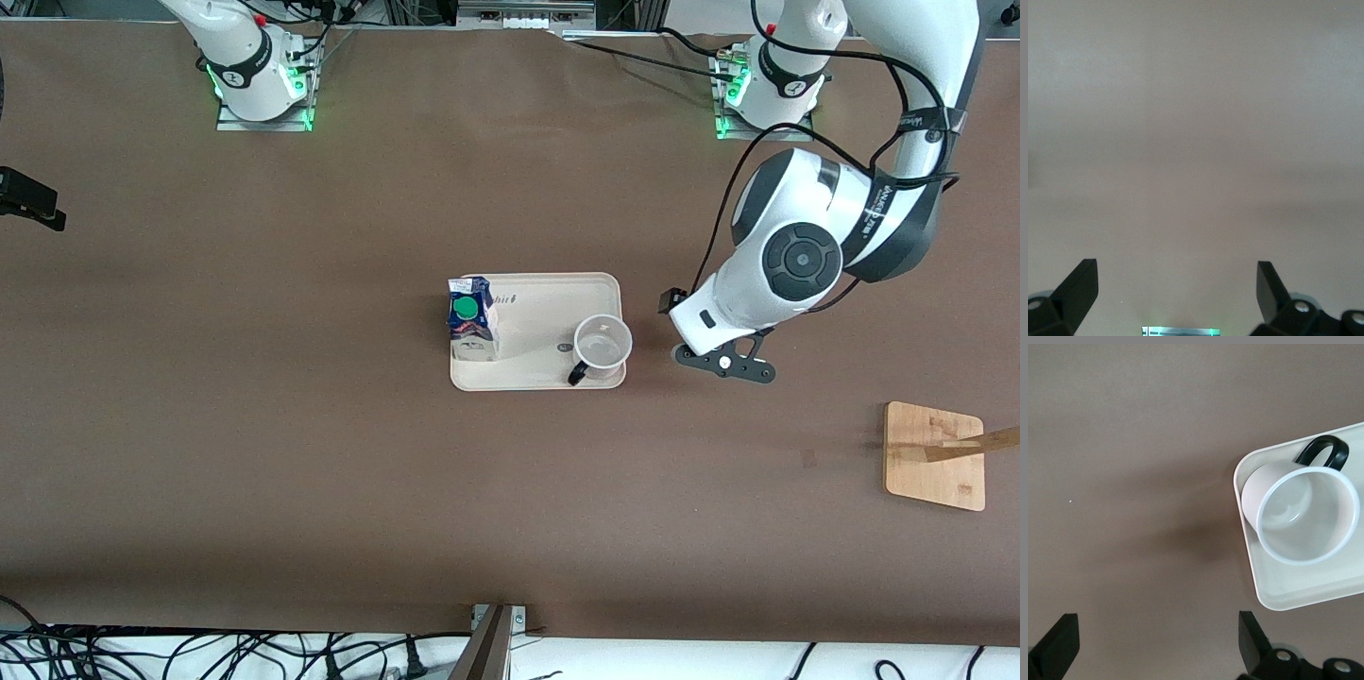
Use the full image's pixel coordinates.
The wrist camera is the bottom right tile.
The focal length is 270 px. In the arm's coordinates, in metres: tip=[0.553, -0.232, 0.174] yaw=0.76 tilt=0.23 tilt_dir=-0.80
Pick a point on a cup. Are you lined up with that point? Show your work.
Cup: at (1308, 513)
Spot straight below the gripper: (1168, 519)
Gap right in the picture ≈ 0.173 m
Gap up in the picture ≈ 0.005 m
Picture right, in the arm's axes = (cos(yaw), sin(yaw)) = (cos(0.76), sin(0.76)) = (0.725, 0.689)
Picture up, in the arm's axes = (-sin(yaw), cos(yaw)) = (-0.689, 0.725)
Move = gap right × picture right + gap up × picture up = 0.173 × (0.725, 0.689) + 0.005 × (-0.689, 0.725) = (0.122, 0.123) m
Goal = tip + move = (0.553, -0.232) + (0.122, 0.123) = (0.675, -0.109) m
Length of the move = √(0.122² + 0.123²) = 0.173 m
Lined up (within 0.02 m)? 0.173 ≥ 0.02, so no
